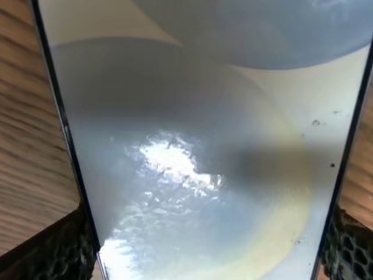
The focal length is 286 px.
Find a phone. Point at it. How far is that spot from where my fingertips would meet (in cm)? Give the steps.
Where the fingertips would meet: at (211, 223), depth ≈ 9.5 cm
Phone: at (206, 122), depth ≈ 7.0 cm
Forward = object depth − fingertip depth = 7.0 − 9.5 = -2.5 cm
Right of the fingertips ≈ -0.1 cm
Down from the fingertips ≈ -3.4 cm
Straight-line distance = √(forward² + right² + down²) = √((-2.5)² + (-0.1)² + (-3.4)²) = 4.2 cm
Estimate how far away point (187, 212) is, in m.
0.084
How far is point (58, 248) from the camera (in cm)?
7.1
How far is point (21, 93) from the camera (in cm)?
7.6
